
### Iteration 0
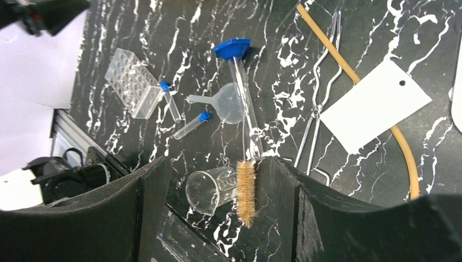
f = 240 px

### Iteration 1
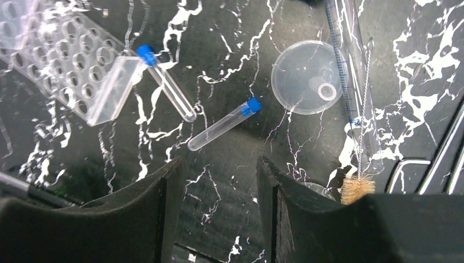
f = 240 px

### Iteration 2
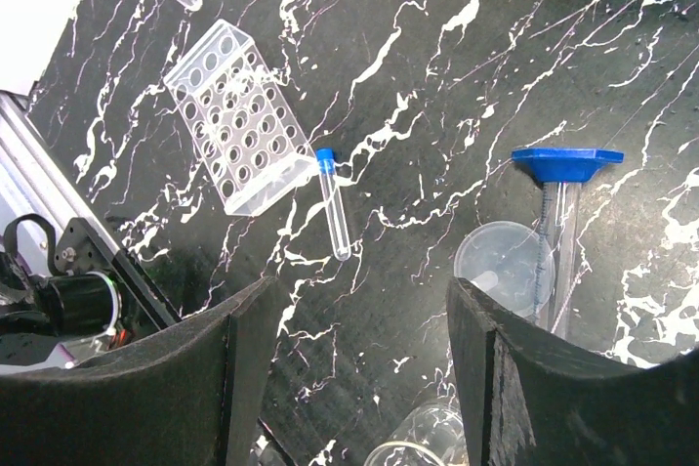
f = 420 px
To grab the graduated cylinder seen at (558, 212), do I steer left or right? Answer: Right.
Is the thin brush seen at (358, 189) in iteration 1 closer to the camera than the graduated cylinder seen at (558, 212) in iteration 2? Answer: Yep.
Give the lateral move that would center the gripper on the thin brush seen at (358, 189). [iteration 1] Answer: Right by 0.116 m.
